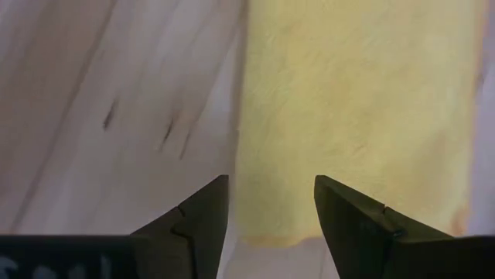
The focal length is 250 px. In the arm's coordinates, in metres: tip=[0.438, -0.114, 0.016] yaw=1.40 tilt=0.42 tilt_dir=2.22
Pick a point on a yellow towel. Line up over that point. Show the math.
Yellow towel: pixel (361, 65)
Going straight down, the gripper lands at: (252, 172)
Error right in the picture: about 0.068 m
Error up in the picture: about 0.061 m
Picture right, in the arm's axes = (cos(yaw), sin(yaw)) = (cos(1.40), sin(1.40)) = (0.170, 0.985)
Picture up, in the arm's axes = (-sin(yaw), cos(yaw)) = (-0.985, 0.170)
Move = error right * picture right + error up * picture up = 0.068 * (0.170, 0.985) + 0.061 * (-0.985, 0.170) = (-0.049, 0.077) m
New position = tip + move = (0.438, -0.114) + (-0.049, 0.077) = (0.389, -0.037) m
Length of the move = sqrt((-0.049)^2 + 0.077^2) = 0.091 m
Lined up to begin with (within 0.02 m)? 0.091 >= 0.02, so no
